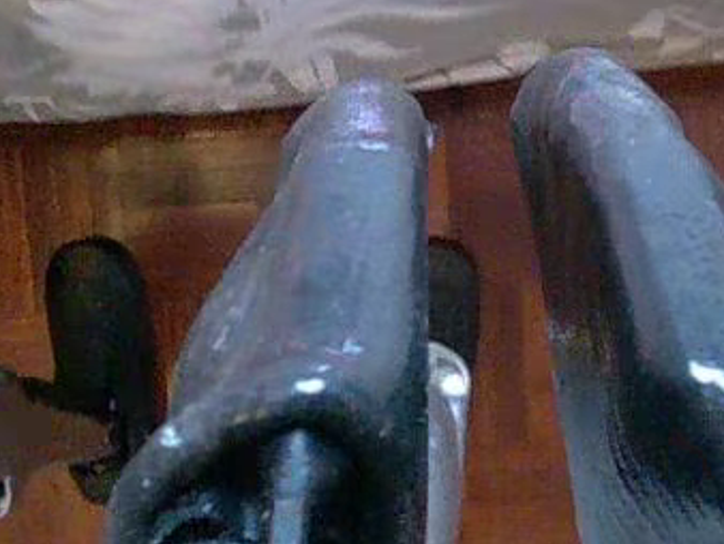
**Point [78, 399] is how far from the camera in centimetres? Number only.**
66.1

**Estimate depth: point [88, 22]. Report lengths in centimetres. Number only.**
34.5

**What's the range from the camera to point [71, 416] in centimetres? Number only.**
62.3

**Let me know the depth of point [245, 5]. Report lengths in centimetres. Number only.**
33.3

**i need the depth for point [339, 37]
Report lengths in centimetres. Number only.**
38.1

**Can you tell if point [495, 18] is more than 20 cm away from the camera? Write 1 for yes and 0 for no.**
1

